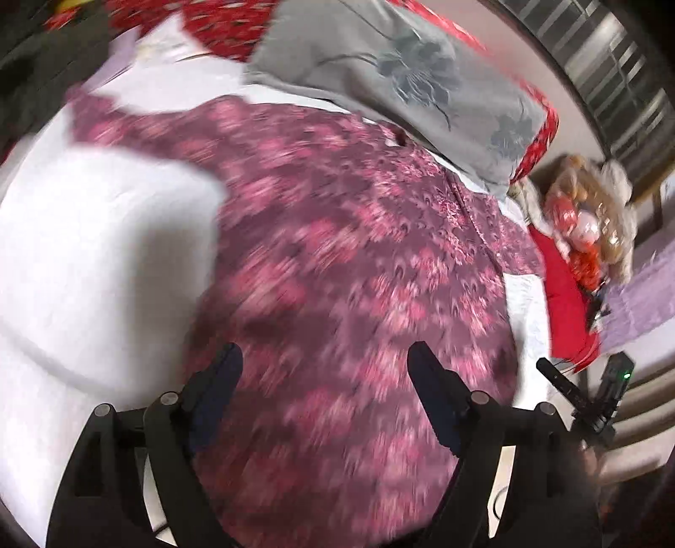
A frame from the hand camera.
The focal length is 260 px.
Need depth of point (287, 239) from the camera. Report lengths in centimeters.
Close to 24.7 centimeters.
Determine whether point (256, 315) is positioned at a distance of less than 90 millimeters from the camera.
no
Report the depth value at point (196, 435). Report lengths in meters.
About 0.063 meters.
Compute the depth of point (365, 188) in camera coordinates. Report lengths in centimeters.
Estimated at 31.5 centimeters.
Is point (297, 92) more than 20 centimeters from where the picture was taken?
yes
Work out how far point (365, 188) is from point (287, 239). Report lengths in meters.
Straight line: 0.134 meters.
